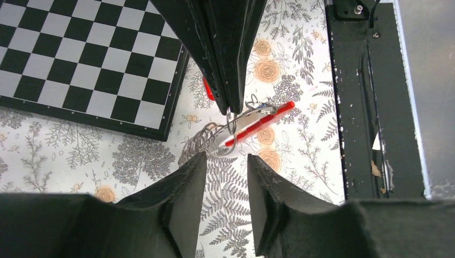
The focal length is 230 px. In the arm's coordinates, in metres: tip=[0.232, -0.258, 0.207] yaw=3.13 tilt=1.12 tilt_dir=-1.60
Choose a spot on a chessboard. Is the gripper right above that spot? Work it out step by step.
Chessboard: at (94, 55)
Spot straight below the gripper: (223, 177)
Gap right in the image ~ -0.195 m
Gap up in the image ~ 0.176 m
Image right, in the arm's axes = (cos(yaw), sin(yaw)) = (cos(3.13), sin(3.13)) = (-1.000, 0.012)
Image up, in the arm's axes = (-sin(yaw), cos(yaw)) = (-0.012, -1.000)
Move = gap right * image right + gap up * image up = -0.195 * (-1.000, 0.012) + 0.176 * (-0.012, -1.000) = (0.193, -0.178) m
New position = tip + move = (0.232, -0.258) + (0.193, -0.178) = (0.425, -0.436) m
Length of the move = sqrt(0.193**2 + (-0.178)**2) = 0.263 m
Lined up (within 0.02 m)? 0.263 >= 0.02, so no
